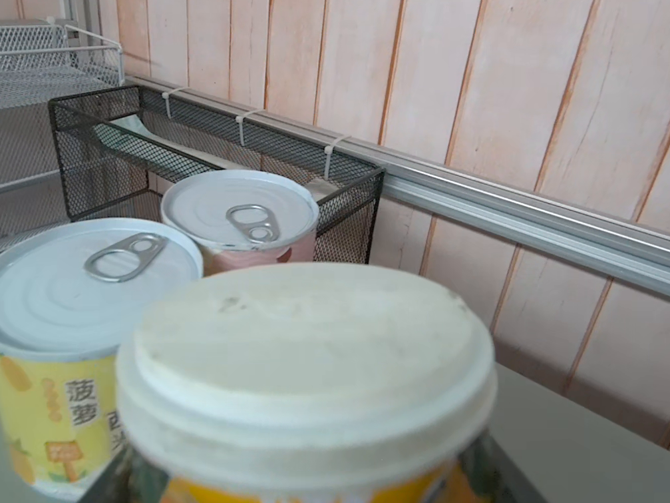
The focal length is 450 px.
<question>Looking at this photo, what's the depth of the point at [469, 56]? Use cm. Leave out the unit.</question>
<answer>35.8</answer>
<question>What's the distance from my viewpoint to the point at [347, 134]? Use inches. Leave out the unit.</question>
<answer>17.2</answer>
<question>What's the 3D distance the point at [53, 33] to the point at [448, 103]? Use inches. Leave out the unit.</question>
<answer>18.6</answer>
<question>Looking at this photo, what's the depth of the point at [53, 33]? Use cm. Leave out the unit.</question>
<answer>49.8</answer>
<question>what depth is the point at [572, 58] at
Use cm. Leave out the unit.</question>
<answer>32.5</answer>
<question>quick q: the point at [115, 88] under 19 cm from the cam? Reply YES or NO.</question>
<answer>NO.</answer>
